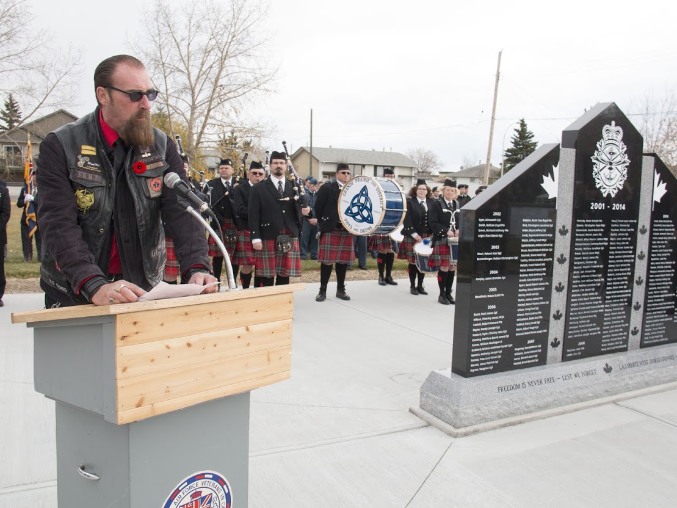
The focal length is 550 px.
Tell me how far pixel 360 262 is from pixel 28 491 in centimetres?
860

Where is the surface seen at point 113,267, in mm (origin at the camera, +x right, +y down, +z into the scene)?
(-899, 52, 2205)

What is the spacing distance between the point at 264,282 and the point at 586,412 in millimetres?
4021

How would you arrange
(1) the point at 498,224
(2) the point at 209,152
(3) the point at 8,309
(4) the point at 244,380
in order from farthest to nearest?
(2) the point at 209,152 → (3) the point at 8,309 → (1) the point at 498,224 → (4) the point at 244,380

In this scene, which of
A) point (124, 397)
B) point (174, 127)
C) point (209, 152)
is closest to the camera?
point (124, 397)

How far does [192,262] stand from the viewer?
6.95 feet

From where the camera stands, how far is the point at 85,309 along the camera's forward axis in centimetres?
145

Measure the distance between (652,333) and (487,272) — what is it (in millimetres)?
1927

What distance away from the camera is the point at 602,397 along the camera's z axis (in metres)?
3.84

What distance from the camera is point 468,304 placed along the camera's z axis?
3.26 m

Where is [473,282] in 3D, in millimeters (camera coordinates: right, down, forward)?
(799, 168, 3241)

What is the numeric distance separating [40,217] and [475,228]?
7.37 ft

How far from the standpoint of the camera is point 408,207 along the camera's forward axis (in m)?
7.84

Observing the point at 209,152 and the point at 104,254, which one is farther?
the point at 209,152

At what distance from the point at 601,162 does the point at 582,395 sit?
163 centimetres

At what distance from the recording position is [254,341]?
5.57 ft

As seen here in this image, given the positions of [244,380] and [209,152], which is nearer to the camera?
[244,380]

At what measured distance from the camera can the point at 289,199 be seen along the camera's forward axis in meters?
6.49

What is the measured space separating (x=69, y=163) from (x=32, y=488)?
1.53 meters

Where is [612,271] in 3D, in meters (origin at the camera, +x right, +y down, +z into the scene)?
(2.00, 0.13, 3.98)

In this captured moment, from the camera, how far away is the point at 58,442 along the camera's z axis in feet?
5.80

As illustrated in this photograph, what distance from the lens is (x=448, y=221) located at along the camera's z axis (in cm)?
769
